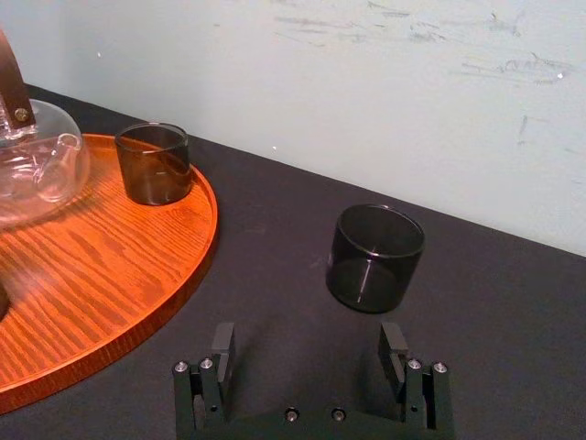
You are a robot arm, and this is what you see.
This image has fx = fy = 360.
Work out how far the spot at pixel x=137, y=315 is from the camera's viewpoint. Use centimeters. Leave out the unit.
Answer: 25.0
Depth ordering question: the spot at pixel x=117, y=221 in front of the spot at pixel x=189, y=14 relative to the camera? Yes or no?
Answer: Yes.
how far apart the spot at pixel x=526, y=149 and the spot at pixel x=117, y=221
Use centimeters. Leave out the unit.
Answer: 40.1
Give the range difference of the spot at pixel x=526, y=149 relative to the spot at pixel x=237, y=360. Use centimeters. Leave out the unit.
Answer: 11.9
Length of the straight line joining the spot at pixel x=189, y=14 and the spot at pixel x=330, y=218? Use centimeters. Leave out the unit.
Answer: 30.2
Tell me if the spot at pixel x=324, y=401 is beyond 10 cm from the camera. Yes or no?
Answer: Yes.
